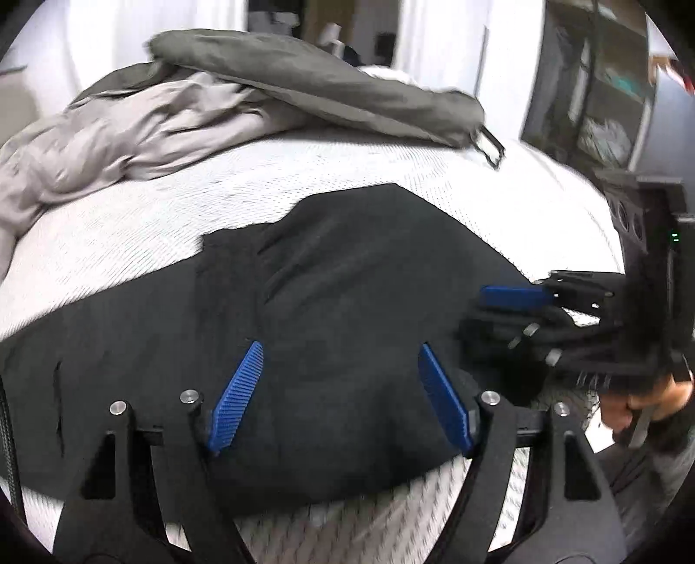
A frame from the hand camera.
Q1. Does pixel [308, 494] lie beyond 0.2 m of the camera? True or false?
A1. False

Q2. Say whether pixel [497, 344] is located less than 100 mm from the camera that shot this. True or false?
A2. False

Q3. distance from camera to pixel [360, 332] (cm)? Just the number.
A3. 18.7

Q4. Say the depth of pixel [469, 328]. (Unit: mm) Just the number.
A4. 192

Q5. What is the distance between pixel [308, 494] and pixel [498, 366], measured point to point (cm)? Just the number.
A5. 15.7

